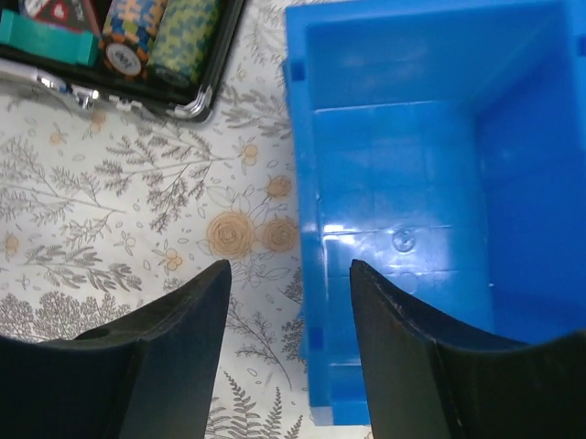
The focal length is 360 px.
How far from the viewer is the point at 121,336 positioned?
0.239ft

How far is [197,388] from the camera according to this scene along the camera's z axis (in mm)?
99

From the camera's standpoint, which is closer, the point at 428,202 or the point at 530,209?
the point at 530,209

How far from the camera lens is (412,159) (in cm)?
28.4

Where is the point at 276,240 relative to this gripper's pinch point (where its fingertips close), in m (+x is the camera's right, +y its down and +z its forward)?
(-0.013, -0.006, 0.141)

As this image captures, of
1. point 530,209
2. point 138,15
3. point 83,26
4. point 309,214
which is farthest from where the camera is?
point 83,26

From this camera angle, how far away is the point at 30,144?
1.026 feet

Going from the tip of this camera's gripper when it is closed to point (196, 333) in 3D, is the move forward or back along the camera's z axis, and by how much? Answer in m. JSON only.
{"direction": "back", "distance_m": 0.051}

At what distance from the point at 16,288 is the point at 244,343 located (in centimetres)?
20.3

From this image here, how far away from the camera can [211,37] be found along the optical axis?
27.7cm

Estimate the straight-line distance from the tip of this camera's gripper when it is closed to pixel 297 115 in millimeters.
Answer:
81

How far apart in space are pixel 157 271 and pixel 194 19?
0.644 feet

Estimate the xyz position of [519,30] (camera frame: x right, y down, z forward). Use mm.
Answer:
(121, -103, 190)

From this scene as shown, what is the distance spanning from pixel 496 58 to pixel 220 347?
22.2 centimetres

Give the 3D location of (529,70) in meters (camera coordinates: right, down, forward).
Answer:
(0.137, -0.089, 0.206)

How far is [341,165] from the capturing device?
11.32 inches

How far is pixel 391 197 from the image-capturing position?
11.14 inches

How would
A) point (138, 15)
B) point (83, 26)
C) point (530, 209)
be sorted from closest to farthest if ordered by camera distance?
point (530, 209) < point (138, 15) < point (83, 26)

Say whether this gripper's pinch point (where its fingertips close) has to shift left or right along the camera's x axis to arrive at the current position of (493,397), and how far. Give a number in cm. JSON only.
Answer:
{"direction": "right", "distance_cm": 2.9}

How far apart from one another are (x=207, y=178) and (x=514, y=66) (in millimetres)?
228

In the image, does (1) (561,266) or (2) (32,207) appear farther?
(2) (32,207)

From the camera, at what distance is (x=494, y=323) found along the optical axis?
0.881ft

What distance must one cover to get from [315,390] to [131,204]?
21.5cm

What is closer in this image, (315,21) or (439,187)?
(315,21)

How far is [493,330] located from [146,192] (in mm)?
297

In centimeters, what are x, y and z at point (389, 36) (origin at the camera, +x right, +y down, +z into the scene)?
(5.3, -10.4, 19.7)

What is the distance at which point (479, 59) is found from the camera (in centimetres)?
21.6
